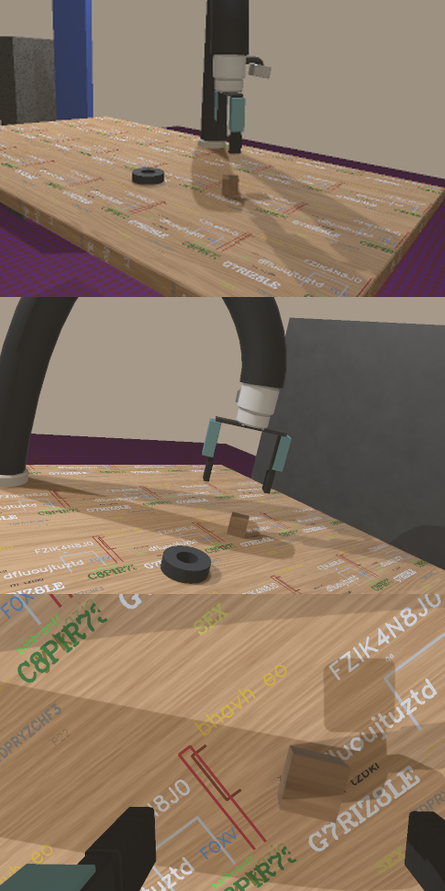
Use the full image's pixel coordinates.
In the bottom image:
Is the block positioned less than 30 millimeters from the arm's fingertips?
No.

